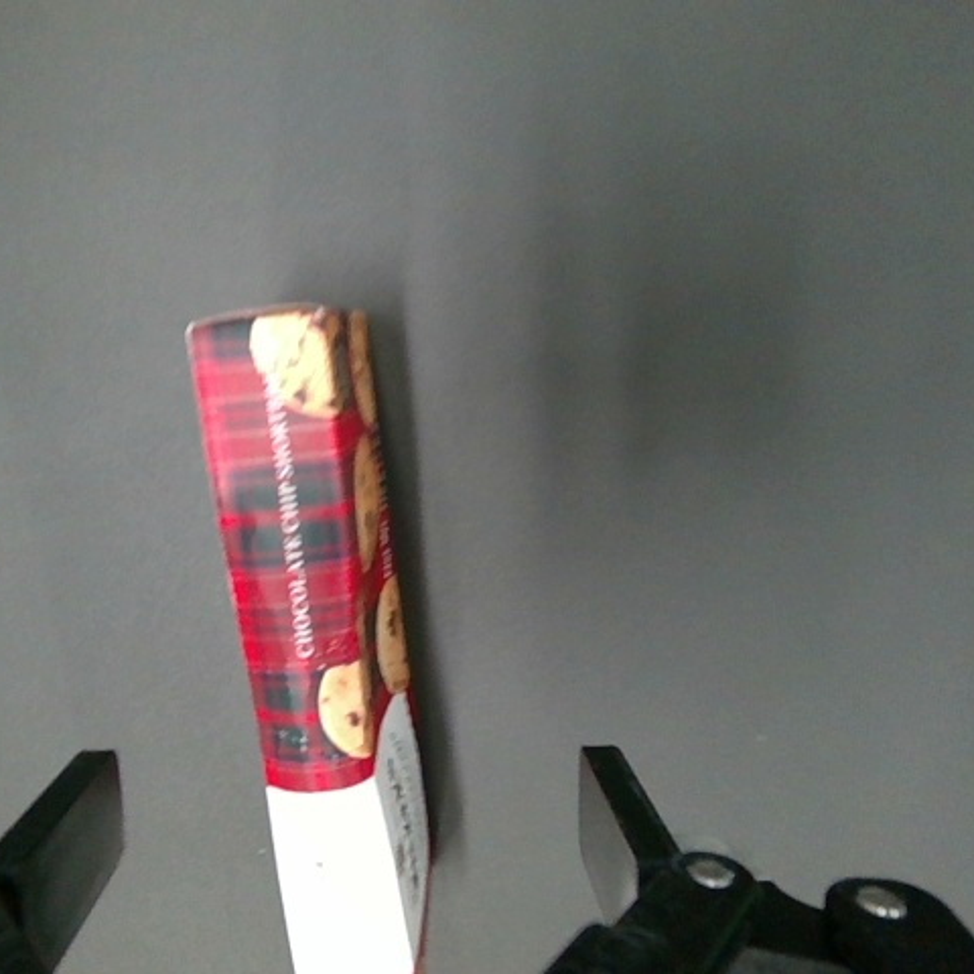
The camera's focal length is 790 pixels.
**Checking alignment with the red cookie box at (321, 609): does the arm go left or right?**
left

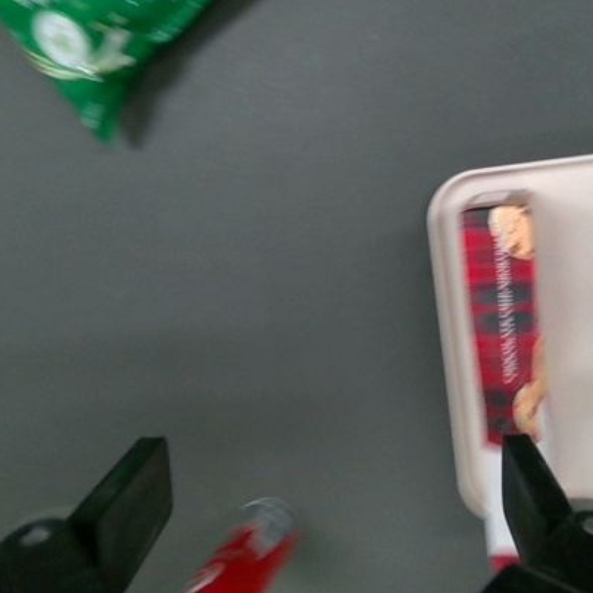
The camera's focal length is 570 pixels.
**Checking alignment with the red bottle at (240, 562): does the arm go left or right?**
left

